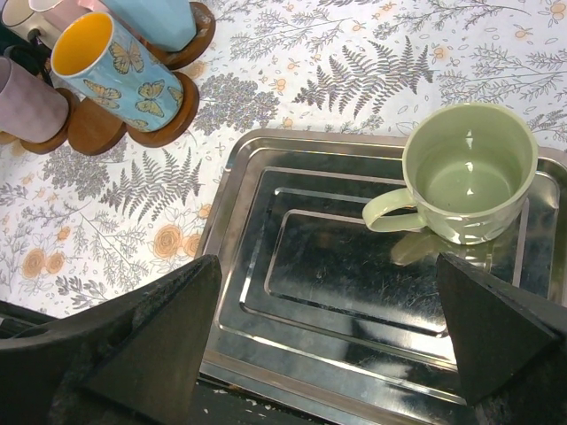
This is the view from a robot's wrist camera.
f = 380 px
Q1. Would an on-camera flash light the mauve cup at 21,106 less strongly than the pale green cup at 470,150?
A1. Yes.

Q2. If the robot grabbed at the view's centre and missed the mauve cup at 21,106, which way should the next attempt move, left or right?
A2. Left.

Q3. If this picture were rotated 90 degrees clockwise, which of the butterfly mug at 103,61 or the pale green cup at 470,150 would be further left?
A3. The pale green cup.

